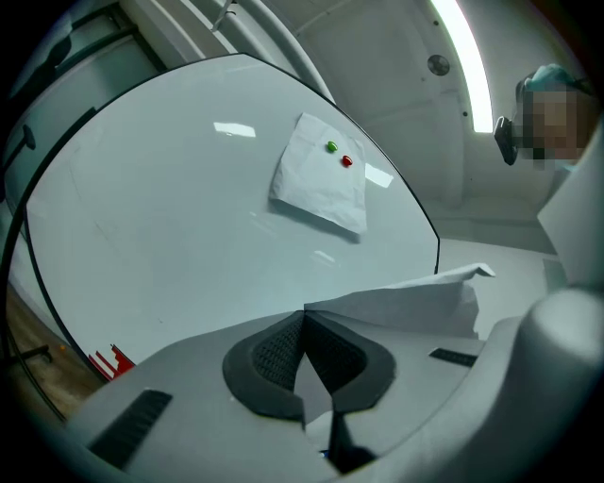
Depth estimate for the point at x=298, y=122, please. (in cm) Digits only.
Answer: 28.3
Is the separation between the point at x=311, y=236 and the camera under 50 cm?
Answer: yes
How much distance separates the camera from the point at x=323, y=271 (cm)? Digits only.
Answer: 23.8
From this vantage point, how far off is the point at x=193, y=342 (cm)? Digits only.
Answer: 14.2
Please estimate how far the point at x=323, y=271 lies from the point at x=383, y=158. (in cm) Digits only.
Answer: 46.3
Between the point at x=175, y=216 and the point at x=383, y=158, which is nearer the lens?
Answer: point at x=175, y=216
Can you measure the point at x=311, y=236 to the point at x=298, y=122 (cm)? Digits only.
Answer: 28.1
